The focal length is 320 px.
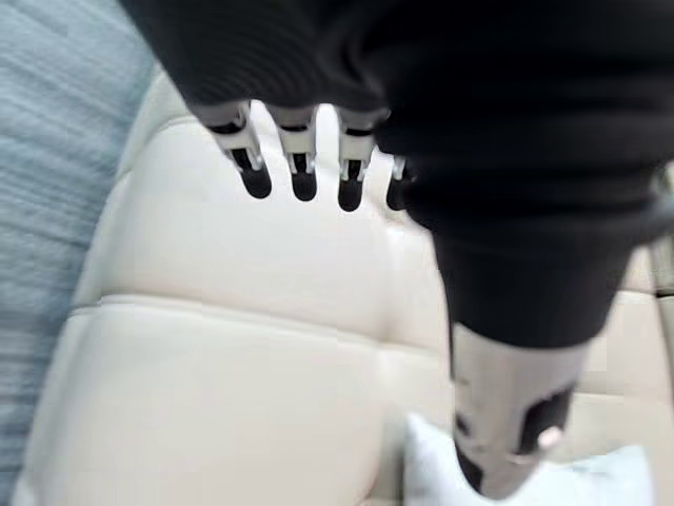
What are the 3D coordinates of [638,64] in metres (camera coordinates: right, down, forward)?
(0.036, -0.024, 0.039)

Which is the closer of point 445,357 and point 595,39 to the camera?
point 595,39

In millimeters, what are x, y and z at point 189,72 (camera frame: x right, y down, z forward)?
(-34, -42, 70)

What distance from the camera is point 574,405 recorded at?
55.5 cm

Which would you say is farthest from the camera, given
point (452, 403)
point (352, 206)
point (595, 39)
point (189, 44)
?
point (452, 403)

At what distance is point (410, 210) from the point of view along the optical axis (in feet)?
0.23

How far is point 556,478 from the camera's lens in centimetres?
43.1

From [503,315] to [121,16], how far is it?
82.8 centimetres

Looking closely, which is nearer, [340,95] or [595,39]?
[595,39]

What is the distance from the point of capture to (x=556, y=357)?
6.7 cm

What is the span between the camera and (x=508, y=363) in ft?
0.23

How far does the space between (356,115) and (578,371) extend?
0.268ft

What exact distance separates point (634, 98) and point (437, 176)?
2.8 cm

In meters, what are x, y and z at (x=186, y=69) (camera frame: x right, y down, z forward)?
(-0.034, -0.042, 0.069)

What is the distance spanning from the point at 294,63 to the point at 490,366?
76 mm

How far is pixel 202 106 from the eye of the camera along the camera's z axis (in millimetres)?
86

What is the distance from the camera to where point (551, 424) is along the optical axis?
86mm

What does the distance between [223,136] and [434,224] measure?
0.09 m

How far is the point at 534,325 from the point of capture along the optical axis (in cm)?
6.1

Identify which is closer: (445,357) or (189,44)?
(189,44)

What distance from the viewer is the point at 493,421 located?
9.0cm

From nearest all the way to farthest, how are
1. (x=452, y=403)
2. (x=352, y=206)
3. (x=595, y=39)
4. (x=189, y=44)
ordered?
(x=595, y=39) → (x=189, y=44) → (x=352, y=206) → (x=452, y=403)
